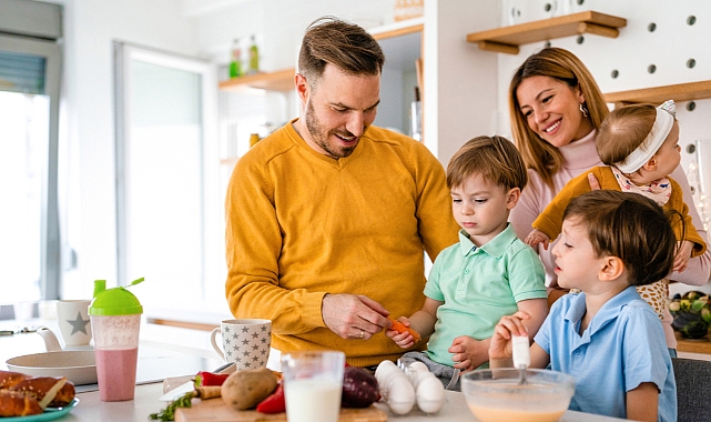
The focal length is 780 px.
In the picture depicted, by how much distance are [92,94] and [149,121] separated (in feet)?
1.61

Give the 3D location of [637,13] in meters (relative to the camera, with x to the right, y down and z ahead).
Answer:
(1.09, -0.77, 3.05)

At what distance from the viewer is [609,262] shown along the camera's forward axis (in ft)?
4.71

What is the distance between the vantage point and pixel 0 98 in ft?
15.6

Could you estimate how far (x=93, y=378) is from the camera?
1535 millimetres

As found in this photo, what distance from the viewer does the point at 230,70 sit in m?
5.17

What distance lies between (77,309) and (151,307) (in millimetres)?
2547

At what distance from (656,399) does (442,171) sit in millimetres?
852

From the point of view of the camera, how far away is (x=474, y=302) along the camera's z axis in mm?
1744

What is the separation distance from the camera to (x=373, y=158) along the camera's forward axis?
1944 mm

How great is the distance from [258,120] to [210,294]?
129 cm

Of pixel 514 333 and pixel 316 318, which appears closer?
pixel 514 333

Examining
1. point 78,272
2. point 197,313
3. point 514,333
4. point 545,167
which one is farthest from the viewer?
point 78,272

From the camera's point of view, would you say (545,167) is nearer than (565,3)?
Yes

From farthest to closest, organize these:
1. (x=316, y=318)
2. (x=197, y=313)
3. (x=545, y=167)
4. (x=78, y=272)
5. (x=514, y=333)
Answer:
(x=78, y=272) > (x=197, y=313) > (x=545, y=167) > (x=316, y=318) > (x=514, y=333)

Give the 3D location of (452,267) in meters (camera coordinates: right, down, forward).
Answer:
(0.22, 0.13, 1.83)

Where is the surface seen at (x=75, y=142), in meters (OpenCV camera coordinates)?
(-1.75, -0.43, 4.90)

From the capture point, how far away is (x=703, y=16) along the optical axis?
9.36 ft

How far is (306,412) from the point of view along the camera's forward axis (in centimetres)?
105

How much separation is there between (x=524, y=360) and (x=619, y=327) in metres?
0.32

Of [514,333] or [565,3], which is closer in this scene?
[514,333]

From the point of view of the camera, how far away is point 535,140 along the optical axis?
2209mm

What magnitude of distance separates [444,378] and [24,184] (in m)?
3.94
